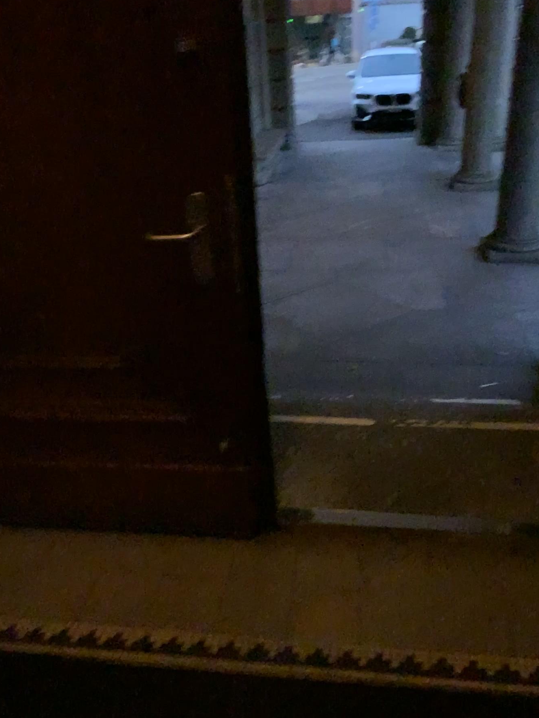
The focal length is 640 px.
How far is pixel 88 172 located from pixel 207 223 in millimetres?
324

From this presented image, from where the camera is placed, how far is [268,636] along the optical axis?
5.81 feet

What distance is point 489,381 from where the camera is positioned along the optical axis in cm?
439

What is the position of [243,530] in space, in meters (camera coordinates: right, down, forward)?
(-0.08, 0.56, 2.10)

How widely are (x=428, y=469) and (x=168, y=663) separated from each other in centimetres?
111

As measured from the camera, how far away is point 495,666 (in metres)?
1.65

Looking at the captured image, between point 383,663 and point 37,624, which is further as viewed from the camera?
point 37,624

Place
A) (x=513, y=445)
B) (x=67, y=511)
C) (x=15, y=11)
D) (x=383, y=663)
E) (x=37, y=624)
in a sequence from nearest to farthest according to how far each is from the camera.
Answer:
(x=15, y=11) < (x=383, y=663) < (x=37, y=624) < (x=67, y=511) < (x=513, y=445)

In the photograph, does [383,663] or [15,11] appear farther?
[383,663]

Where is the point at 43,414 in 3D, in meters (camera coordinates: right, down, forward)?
(-0.70, 0.17, 2.00)

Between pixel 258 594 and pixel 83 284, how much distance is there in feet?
3.39

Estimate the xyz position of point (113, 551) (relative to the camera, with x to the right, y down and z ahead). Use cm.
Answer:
(-51, 62, 209)

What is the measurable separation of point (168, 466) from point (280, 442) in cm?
65

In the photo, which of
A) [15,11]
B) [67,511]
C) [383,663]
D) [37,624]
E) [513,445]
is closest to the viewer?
[15,11]

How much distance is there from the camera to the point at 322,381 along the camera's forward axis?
4.52m

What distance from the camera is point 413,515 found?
2110 mm

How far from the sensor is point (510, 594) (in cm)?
185

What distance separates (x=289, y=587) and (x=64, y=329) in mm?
1007

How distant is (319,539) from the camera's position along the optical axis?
209 cm

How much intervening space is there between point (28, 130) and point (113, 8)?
0.37 metres

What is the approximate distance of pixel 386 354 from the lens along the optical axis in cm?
477

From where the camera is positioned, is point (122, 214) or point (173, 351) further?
point (173, 351)

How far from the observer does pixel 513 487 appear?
2.20 m
